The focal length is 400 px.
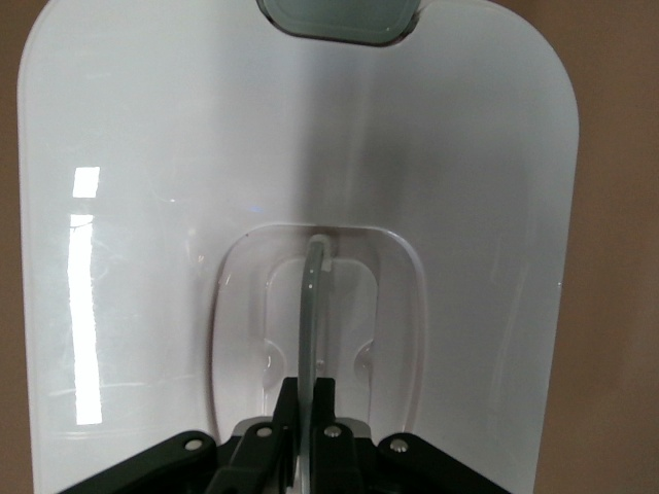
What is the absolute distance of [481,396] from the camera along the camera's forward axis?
0.202m

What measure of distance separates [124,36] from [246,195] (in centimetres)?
7.8

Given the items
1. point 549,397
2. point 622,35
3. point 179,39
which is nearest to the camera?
point 179,39

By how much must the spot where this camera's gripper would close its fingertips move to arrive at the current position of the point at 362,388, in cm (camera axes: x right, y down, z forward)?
(2.5, 0.6, 3.3)

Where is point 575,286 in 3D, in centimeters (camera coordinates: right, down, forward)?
(22.1, 3.2, 36.1)

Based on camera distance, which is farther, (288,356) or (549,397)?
(549,397)

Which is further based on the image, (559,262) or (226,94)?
(559,262)

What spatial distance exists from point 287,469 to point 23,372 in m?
0.297

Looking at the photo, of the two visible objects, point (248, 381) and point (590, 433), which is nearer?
point (248, 381)

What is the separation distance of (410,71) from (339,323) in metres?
0.120

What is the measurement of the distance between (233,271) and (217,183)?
40mm

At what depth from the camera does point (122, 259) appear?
176 millimetres

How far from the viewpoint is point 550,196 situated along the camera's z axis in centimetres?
19.1

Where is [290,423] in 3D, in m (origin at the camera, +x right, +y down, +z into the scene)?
(-0.014, 0.056, 0.129)

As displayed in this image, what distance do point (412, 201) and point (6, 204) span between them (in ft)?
0.972

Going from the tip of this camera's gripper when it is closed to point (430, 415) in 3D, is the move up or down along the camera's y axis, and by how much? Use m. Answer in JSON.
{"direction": "down", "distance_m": 0.020}

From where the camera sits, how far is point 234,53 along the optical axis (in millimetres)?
168

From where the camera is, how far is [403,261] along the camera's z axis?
0.630 ft

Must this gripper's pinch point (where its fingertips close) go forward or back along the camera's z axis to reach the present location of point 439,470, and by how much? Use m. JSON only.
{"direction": "back", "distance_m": 0.065}

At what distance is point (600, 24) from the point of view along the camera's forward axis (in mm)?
323

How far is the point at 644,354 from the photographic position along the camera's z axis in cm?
38.1

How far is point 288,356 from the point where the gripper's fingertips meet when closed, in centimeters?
3.0

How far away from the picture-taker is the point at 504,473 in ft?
0.687

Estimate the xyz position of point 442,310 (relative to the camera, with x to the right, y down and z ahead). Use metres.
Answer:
(0.054, 0.029, 0.196)

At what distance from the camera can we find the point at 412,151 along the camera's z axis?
7.24 inches

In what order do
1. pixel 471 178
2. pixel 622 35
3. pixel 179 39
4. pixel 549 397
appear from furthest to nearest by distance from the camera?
pixel 549 397 → pixel 622 35 → pixel 471 178 → pixel 179 39

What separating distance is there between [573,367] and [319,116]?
0.348m
